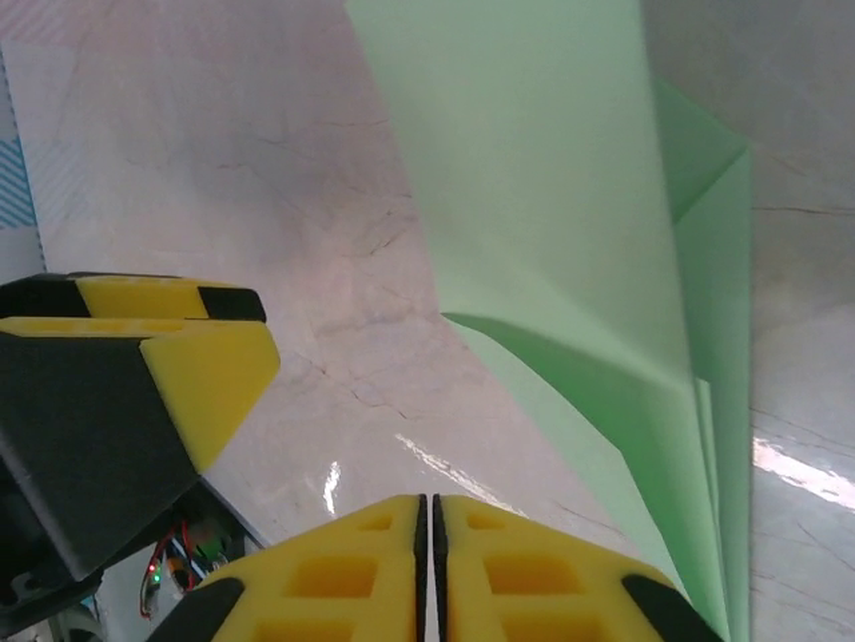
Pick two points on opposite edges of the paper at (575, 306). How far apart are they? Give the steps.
True size: about 8.8 cm
Edge pixels: (467, 340), (745, 255)
Apparent size = sqrt((745 - 467)^2 + (340 - 255)^2) = 291 px
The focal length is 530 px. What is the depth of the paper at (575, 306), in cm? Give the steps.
Distance from the camera = focal length * true size / apparent size = 530 * 8.8 / 291 = 16.0 cm
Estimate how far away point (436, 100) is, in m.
0.167
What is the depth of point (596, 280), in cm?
14.7
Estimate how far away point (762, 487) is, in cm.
13.2
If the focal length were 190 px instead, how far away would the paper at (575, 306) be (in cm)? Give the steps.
Distance from the camera = focal length * true size / apparent size = 190 * 8.8 / 291 = 5.7 cm
